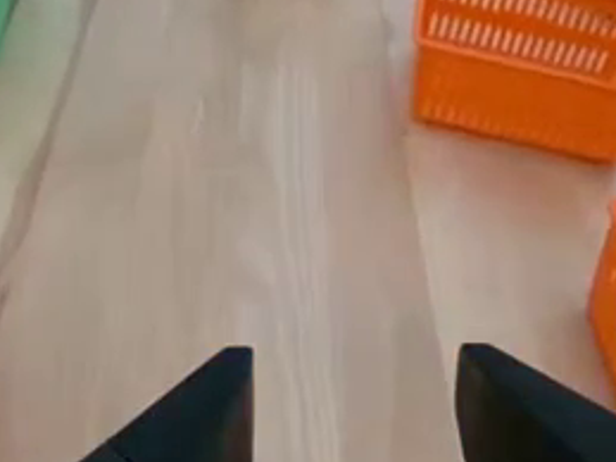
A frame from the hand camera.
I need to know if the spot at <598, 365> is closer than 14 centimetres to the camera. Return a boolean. False
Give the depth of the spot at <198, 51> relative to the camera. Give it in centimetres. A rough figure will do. Depth: 46 centimetres.
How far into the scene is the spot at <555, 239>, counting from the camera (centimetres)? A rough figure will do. The spot at <555, 239> sits about 40 centimetres away.
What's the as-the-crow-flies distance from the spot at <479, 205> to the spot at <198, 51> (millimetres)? approx 189 millimetres
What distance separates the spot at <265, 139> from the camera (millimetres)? 414 millimetres or so.
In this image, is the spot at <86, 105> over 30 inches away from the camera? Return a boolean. False
